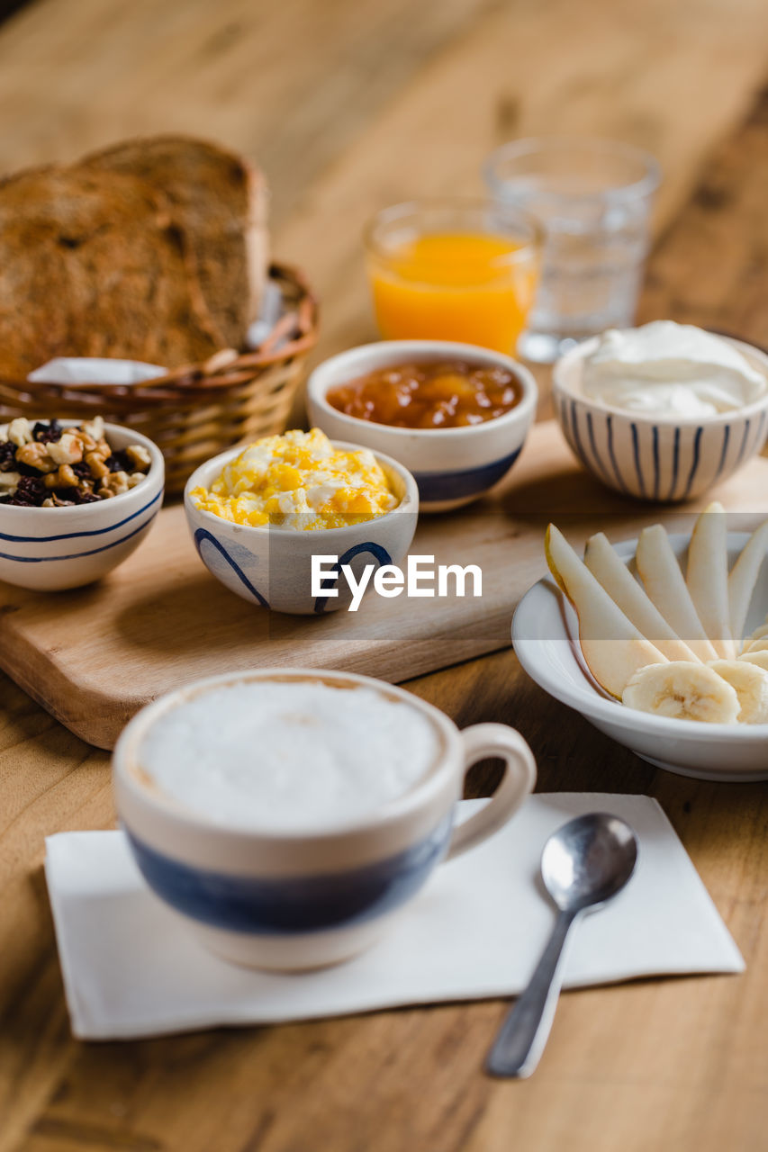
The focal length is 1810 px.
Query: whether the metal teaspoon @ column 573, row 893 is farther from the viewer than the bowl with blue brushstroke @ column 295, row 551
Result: No
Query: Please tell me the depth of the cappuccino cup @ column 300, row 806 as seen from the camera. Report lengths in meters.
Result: 0.532 m
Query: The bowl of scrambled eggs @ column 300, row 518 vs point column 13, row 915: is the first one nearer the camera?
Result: No
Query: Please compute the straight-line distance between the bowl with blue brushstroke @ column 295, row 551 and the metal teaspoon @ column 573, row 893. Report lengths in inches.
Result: 7.6 in
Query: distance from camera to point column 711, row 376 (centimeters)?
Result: 83.5 cm
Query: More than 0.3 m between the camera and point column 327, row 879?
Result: Yes
